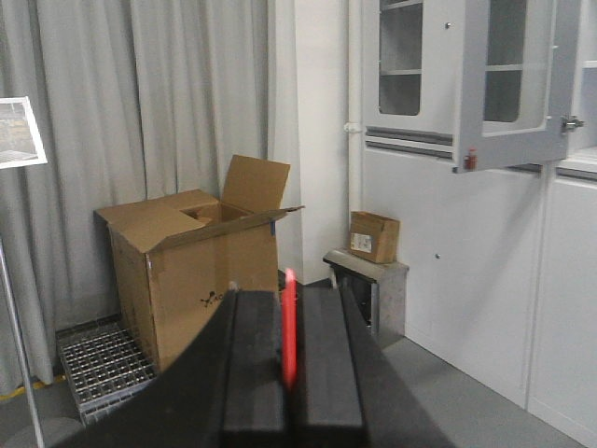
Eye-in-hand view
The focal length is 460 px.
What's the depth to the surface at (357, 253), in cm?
203.9 centimetres
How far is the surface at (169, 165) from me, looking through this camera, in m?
1.985 metres
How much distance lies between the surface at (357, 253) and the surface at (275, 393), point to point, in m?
2.000 metres
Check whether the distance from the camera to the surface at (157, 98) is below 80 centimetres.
no
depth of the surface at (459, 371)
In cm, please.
181.8 centimetres
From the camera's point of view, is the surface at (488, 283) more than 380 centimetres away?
no
